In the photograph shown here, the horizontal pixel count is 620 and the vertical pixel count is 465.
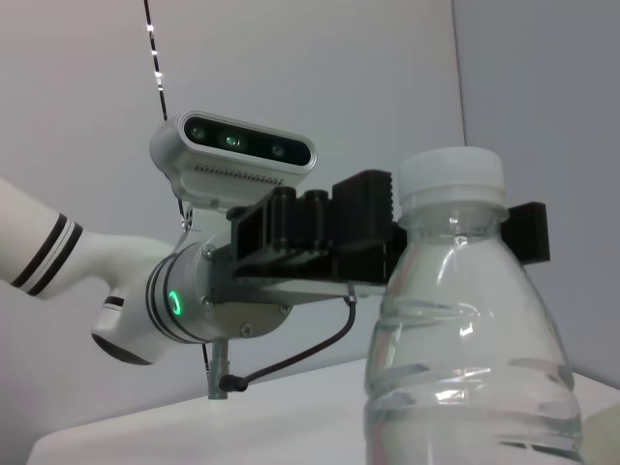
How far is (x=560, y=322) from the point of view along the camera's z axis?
68.2cm

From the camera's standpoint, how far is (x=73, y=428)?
70.7cm

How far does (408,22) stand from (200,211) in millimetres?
590

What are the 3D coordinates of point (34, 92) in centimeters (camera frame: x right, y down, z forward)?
(-32.6, -16.3, 68.4)

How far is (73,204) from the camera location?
0.70m

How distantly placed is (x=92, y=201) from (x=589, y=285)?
57.1 centimetres

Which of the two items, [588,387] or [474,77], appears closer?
[588,387]

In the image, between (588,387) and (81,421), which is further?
(81,421)

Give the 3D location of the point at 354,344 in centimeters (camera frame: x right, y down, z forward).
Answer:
(5.2, 15.4, 81.8)

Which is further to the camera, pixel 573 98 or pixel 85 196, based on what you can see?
pixel 85 196

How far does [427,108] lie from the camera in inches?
32.08

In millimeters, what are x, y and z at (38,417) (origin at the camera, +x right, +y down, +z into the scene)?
(-331, 218, 704)

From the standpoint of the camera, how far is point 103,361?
0.72 meters

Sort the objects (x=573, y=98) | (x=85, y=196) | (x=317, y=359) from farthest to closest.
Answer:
(x=317, y=359) → (x=85, y=196) → (x=573, y=98)

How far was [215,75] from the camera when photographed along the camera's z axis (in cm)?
74.0

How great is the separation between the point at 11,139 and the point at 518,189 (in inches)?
23.58

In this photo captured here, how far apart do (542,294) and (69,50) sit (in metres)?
0.63

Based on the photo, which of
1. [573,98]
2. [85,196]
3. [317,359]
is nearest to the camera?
[573,98]

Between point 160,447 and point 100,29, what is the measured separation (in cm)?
48.2

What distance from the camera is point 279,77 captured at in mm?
759

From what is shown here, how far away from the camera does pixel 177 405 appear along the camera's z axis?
73.5cm

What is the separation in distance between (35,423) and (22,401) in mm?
31

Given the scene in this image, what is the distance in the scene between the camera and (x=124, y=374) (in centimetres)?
73.3
